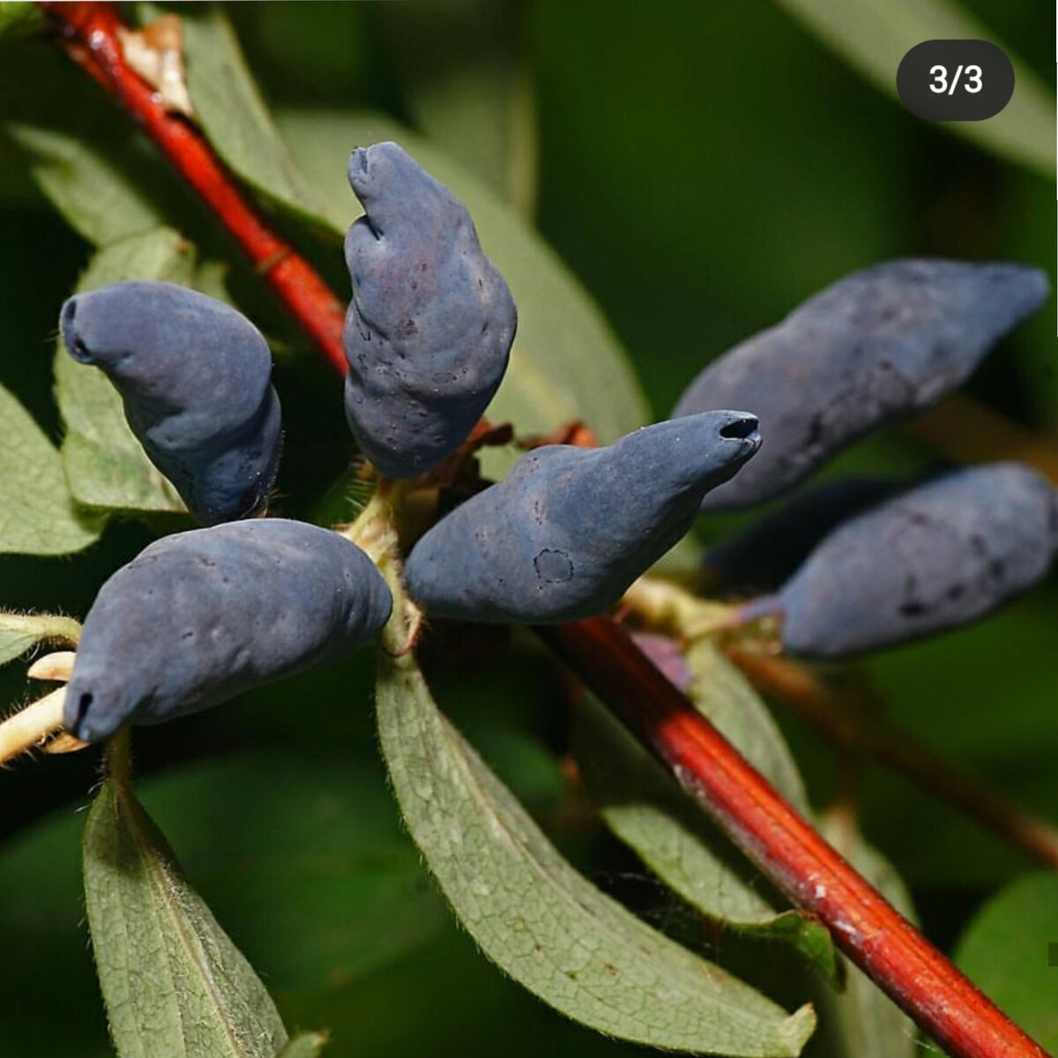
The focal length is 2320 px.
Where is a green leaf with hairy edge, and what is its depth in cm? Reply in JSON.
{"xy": [551, 895], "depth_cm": 14.4}
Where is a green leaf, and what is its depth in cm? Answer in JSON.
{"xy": [530, 266], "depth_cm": 18.4}
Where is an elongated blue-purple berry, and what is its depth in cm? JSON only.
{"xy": [860, 361], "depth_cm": 16.2}
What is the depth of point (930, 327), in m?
0.16
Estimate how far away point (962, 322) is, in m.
0.17
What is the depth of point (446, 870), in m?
0.14
